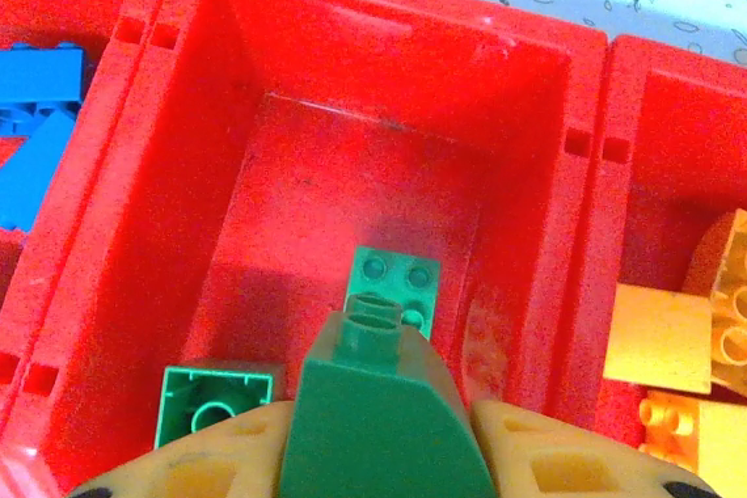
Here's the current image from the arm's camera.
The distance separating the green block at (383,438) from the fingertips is 28 millimetres.
